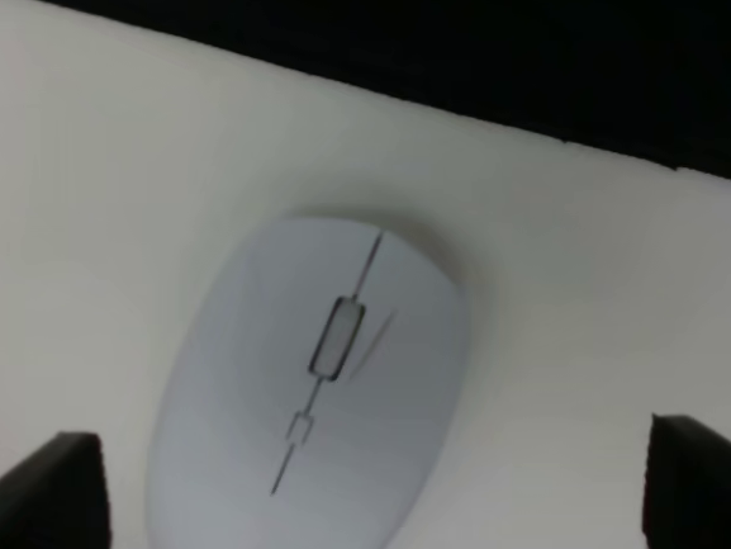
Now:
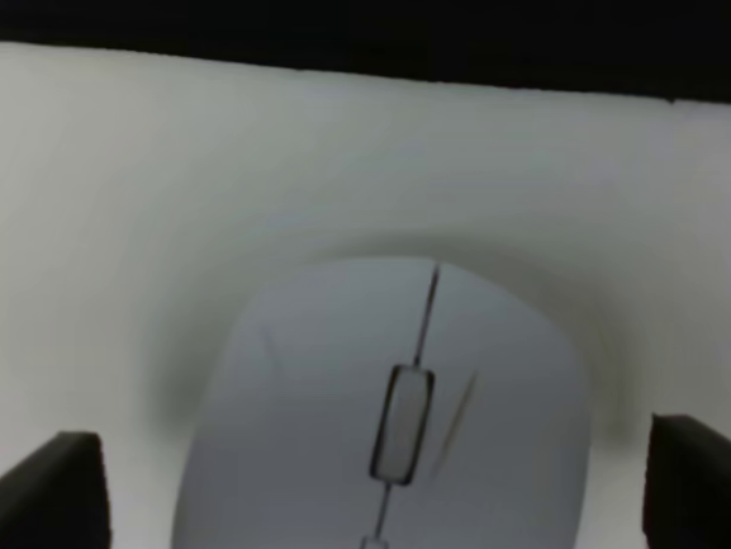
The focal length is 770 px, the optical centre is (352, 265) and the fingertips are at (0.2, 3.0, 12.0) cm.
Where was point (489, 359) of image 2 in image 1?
[403, 307]
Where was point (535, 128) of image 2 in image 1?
[468, 145]
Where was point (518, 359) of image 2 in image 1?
[424, 310]
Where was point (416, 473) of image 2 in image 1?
[341, 373]
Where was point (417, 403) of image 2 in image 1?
[350, 326]
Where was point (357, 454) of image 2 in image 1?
[300, 356]
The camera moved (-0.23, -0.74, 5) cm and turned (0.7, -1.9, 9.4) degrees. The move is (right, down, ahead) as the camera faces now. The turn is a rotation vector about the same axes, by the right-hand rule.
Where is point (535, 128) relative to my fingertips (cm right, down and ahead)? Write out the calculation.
Same point in image 1: (468, 145)
Lens distortion: small
Corrected for the turn = (468, 145) rotated by (-0.7, 1.9, -9.4) degrees = (473, 135)
Disparity in x = 473 - 535 = -62 px
Pixels from centre = 473 - 352 = 121 px
Depth = (focal length × move right - pixels from centre × move ahead) / disparity = (770 × (-0.23) - 121 × 5) / (-62) = (-177.1 - 605) / (-62) = -782.1 / (-62) = 12.6 cm
Right of the camera = (x - centre x) × depth / focal length = (535 - 352) × 12.6 / 770 = 3.0 cm
Down from the camera = (y - centre y) × depth / focal length = (128 - 265) × 12.6 / 770 = -2.2 cm
Offset = (right, down, depth) - fingertips = (3.0, -2.2, 12.6) - (0.2, 3.0, 12.0) = (2.8, -5.2, 0.6) cm
Is that point where the fingertips would close? no
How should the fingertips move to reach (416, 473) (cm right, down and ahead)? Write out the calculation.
Same point in image 1: (341, 373)
Lens distortion: small
Corrected for the turn = (341, 373) rotated by (-0.7, 1.9, -9.4) degrees = (385, 381)
Disparity in y = 381 - 473 = -92 px
Pixels from centre = 381 - 265 = 116 px
Depth = (focal length × move down - pixels from centre × move ahead) / disparity = (770 × (-0.74) - 116 × 5) / (-92) = (-569.8 - 580) / (-92) = -1149.8 / (-92) = 12.5 cm
Right of the camera = (x - centre x) × depth / focal length = (416 - 352) × 12.5 / 770 = 1.0 cm
Down from the camera = (y - centre y) × depth / focal length = (473 - 265) × 12.5 / 770 = 3.4 cm
Offset = (right, down, depth) - fingertips = (1.0, 3.4, 12.5) - (0.2, 3.0, 12.0) = (0.8, 0.4, 0.5) cm
Is that point where the fingertips would close? yes
